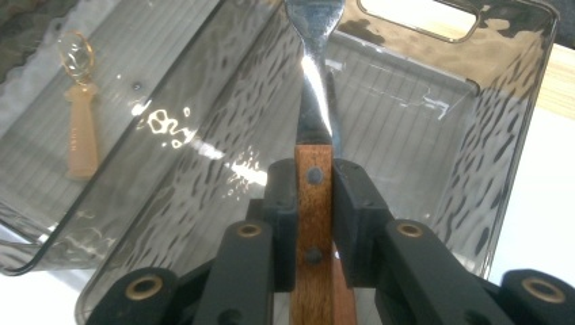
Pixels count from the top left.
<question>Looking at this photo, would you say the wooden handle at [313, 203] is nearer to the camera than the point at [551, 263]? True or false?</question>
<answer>True.</answer>
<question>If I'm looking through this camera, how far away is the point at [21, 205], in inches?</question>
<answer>8.7 in.</answer>
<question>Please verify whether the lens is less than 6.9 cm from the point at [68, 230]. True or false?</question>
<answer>False.</answer>
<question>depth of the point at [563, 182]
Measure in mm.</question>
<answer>219 mm.</answer>
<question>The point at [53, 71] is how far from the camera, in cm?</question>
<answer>25.3 cm.</answer>
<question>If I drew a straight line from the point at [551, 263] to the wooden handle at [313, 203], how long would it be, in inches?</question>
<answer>8.4 in.</answer>
